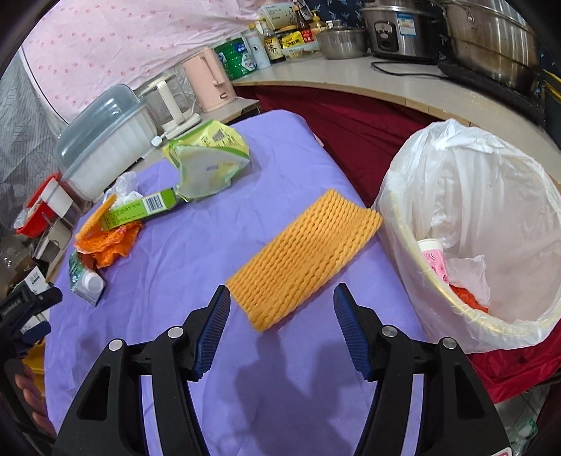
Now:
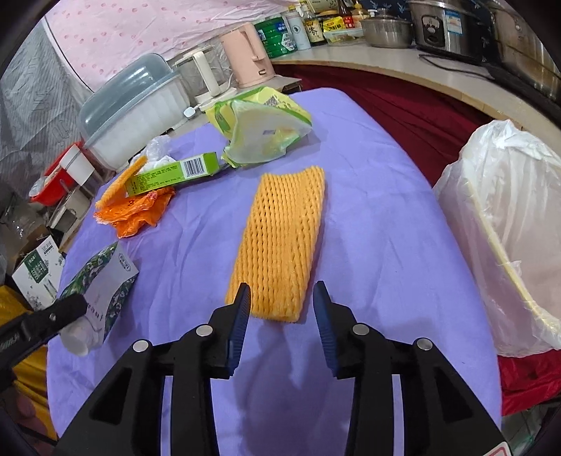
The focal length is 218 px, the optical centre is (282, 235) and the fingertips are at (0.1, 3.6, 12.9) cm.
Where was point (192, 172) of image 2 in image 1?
[153, 208]
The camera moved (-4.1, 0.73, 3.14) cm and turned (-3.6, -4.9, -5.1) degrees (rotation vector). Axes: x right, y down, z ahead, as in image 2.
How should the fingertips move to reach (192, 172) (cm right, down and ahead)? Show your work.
Same point in image 1: (153, 208)
Lens distortion: too large to triangulate
Depth by eye ≈ 24.2 cm
Right of the camera ≈ -11.0 cm
Down from the camera ≈ -7.7 cm
Offset = (right, down, depth) - fingertips = (-11.0, -7.7, 24.2) - (0.1, 3.6, 12.9) = (-11.1, -11.3, 11.3) cm
Would the fingertips close on that exact spot? no
